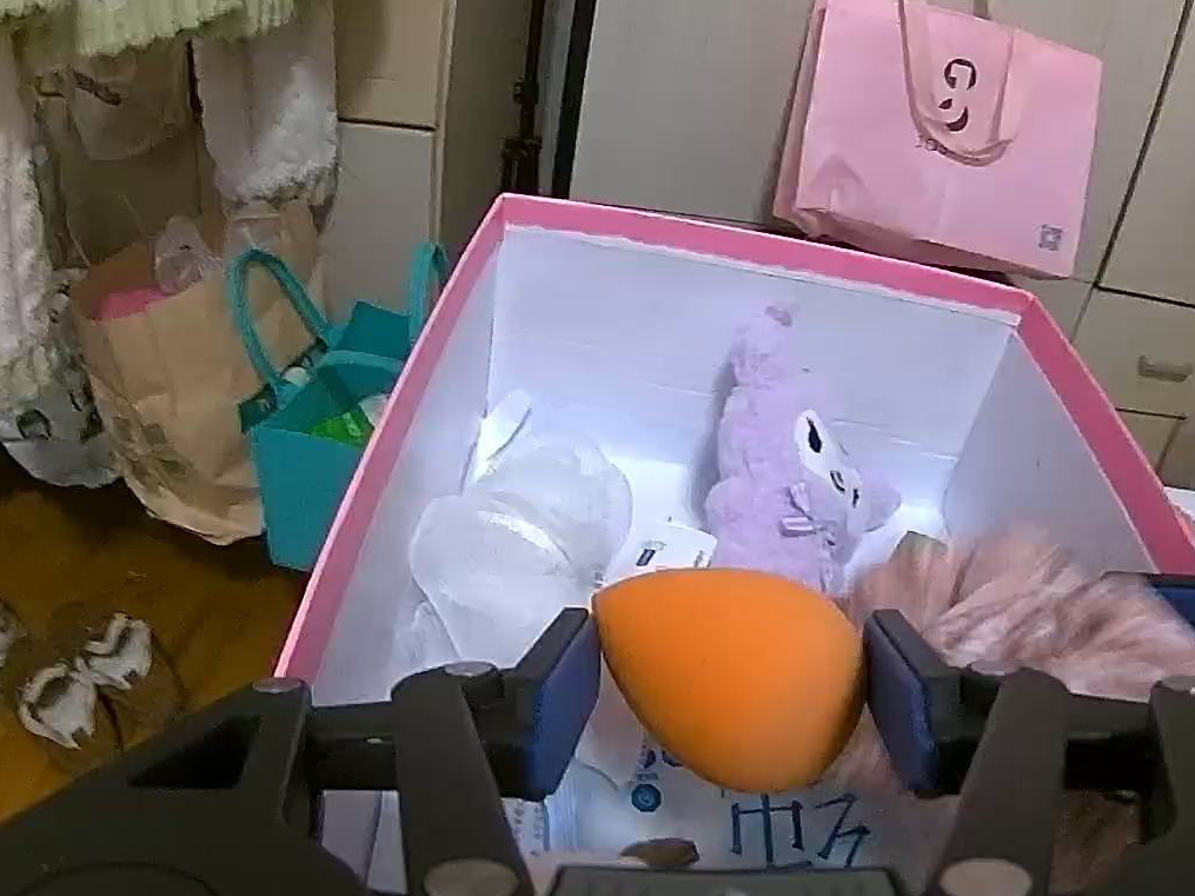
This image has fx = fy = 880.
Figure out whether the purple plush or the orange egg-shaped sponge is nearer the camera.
The orange egg-shaped sponge
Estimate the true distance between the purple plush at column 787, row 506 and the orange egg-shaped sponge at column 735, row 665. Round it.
Around 15 centimeters
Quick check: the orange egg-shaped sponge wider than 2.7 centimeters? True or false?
True
